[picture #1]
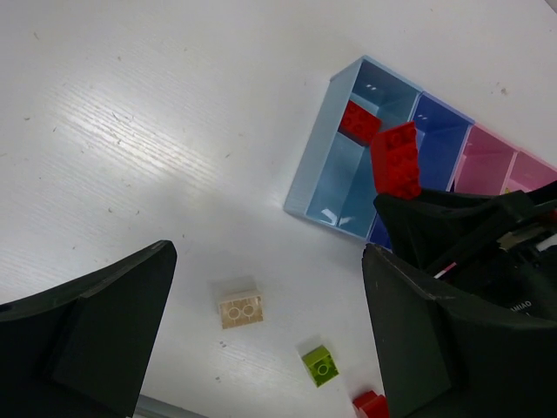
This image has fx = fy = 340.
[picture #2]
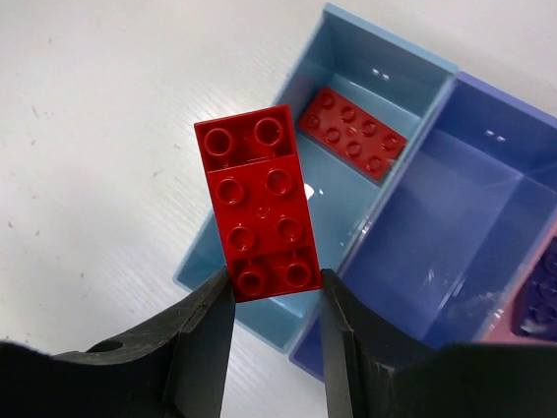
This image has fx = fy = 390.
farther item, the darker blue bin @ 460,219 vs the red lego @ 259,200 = darker blue bin
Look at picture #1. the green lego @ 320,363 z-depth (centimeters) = 40
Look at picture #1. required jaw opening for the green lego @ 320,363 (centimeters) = 3
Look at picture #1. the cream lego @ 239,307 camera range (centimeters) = 37
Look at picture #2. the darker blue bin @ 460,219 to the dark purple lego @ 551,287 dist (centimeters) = 7
